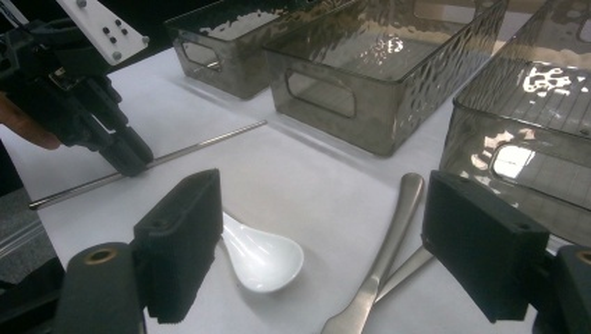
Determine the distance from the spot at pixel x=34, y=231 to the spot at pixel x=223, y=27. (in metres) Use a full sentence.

Measured point to point, the spot at pixel x=34, y=231 and the spot at pixel x=223, y=27 are 1.151 metres apart.

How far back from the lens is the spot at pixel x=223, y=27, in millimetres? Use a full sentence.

The z-distance from the camera to the spot at pixel x=223, y=27 is 478 millimetres.

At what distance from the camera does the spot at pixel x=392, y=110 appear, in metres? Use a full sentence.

The range from the camera to the spot at pixel x=392, y=110 is 0.239 metres.

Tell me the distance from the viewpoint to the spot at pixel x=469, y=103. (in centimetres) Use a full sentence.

Seen from the camera, the spot at pixel x=469, y=103 lies at a depth of 22.0 centimetres.

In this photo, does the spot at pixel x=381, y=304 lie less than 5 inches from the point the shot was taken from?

no

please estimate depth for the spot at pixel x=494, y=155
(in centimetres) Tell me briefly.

The spot at pixel x=494, y=155 sits 19.5 centimetres from the camera.

